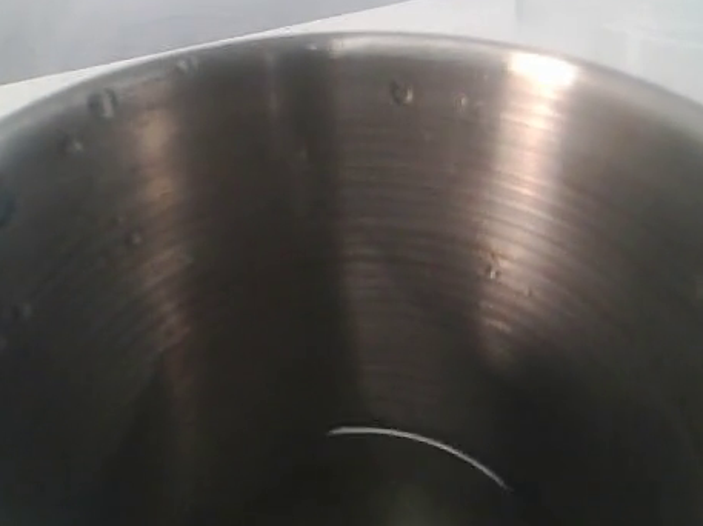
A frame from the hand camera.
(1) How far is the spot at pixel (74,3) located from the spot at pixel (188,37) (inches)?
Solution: The direct distance between the spot at pixel (74,3) and the spot at pixel (188,37) works out to 3.0in.
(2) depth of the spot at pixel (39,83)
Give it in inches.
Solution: From the lens, the spot at pixel (39,83) is about 17.4in away.
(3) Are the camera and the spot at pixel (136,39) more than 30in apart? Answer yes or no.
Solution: No.
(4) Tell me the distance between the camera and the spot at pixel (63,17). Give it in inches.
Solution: The estimated depth of the spot at pixel (63,17) from the camera is 17.5in.
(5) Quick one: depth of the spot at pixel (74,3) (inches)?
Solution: Looking through the camera, the spot at pixel (74,3) is about 17.5in away.
